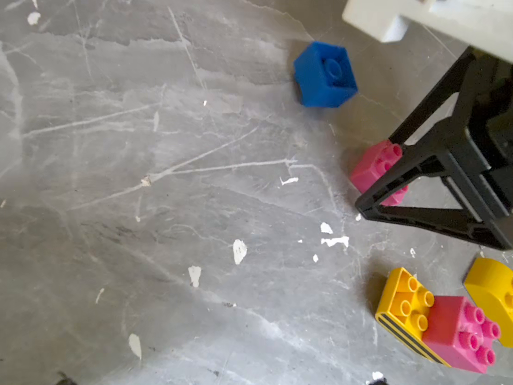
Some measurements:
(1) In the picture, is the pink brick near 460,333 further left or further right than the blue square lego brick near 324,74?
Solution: right
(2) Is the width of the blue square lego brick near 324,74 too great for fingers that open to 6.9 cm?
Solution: no
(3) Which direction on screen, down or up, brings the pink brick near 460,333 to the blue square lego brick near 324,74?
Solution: up
